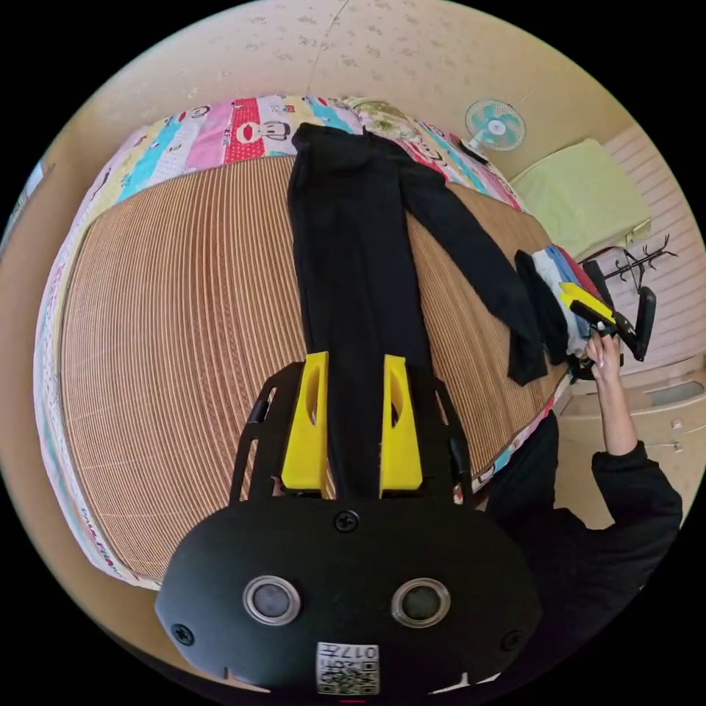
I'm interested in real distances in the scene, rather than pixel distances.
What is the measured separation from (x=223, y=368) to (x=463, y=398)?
357 millimetres

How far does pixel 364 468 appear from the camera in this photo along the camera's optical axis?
9.21 inches

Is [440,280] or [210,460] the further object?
[440,280]

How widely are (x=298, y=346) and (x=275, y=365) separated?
3.7 cm

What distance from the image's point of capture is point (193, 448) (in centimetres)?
19.4

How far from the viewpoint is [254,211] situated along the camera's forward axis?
276 millimetres

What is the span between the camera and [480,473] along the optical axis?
29.5 cm

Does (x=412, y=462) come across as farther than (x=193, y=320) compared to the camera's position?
No

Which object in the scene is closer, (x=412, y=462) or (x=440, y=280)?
(x=412, y=462)

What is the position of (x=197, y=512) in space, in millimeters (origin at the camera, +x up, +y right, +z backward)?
(-193, -200, -173)

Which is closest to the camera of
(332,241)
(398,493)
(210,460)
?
(398,493)

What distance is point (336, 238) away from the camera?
28.5 centimetres

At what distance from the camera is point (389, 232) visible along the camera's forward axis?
31.5 cm

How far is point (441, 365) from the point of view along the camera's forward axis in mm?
316

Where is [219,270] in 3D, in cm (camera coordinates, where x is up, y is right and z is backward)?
(12.8, -19.4, -24.4)

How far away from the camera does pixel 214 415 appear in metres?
0.21

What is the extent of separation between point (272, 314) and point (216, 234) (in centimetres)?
18.1

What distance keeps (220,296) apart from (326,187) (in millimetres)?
267

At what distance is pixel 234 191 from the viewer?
0.27m

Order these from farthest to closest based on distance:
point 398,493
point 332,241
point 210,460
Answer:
point 332,241, point 210,460, point 398,493

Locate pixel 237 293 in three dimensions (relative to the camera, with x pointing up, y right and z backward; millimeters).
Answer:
(89, -158, -247)

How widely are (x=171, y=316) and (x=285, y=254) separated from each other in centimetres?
18.7

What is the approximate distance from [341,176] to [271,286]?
10.76 inches
